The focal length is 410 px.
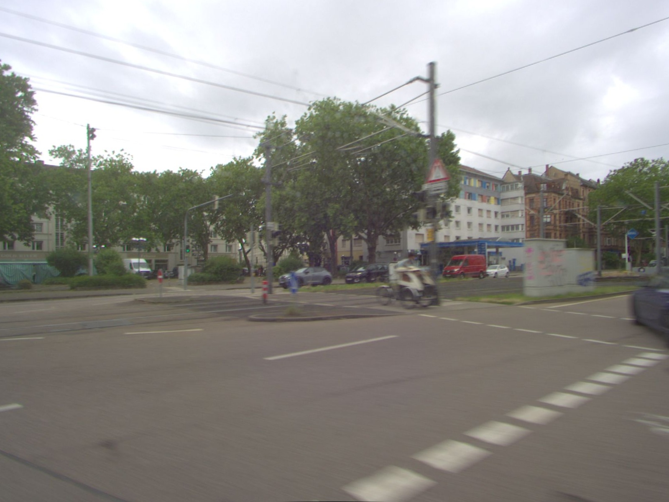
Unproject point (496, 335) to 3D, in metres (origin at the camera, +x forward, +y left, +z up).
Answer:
(8.31, -3.29, -1.65)

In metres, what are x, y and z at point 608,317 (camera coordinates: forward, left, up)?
(11.04, -7.38, -1.73)

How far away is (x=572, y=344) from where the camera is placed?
24.9ft

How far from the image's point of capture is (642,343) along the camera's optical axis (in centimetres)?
781

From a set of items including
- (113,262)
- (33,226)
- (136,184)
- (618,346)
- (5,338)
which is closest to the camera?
(618,346)

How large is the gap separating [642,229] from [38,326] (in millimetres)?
95345

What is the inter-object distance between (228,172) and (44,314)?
174 feet

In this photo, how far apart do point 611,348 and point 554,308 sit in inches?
232

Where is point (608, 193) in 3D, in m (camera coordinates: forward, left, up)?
(80.32, -53.26, 10.78)

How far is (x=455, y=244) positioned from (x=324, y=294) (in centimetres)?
5004

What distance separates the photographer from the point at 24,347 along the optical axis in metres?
7.09

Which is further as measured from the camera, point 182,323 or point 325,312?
point 325,312

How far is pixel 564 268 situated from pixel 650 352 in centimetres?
969

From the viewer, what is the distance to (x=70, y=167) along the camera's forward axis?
57268 millimetres

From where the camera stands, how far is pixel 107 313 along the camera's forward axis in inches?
484

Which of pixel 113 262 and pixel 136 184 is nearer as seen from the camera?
pixel 113 262

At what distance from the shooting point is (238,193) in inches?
2544

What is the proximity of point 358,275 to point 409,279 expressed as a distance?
2080 cm

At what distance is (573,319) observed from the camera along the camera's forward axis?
1075 cm

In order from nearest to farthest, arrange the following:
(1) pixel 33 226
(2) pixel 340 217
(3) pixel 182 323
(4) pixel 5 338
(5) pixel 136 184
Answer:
(4) pixel 5 338 < (3) pixel 182 323 < (2) pixel 340 217 < (5) pixel 136 184 < (1) pixel 33 226

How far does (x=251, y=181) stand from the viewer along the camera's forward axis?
203 ft

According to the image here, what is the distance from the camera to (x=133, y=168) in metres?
58.4

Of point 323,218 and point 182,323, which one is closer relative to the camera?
point 182,323
